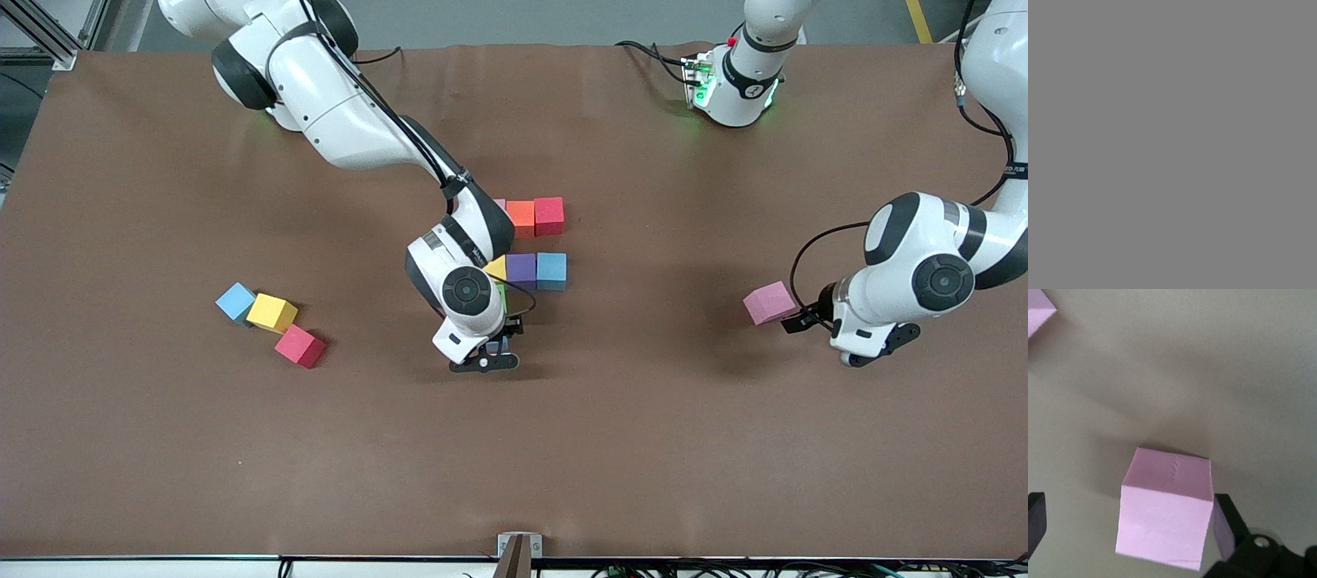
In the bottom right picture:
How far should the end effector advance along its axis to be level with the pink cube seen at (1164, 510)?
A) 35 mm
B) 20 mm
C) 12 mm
A)
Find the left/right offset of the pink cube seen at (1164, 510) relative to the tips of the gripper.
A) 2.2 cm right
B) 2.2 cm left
A)
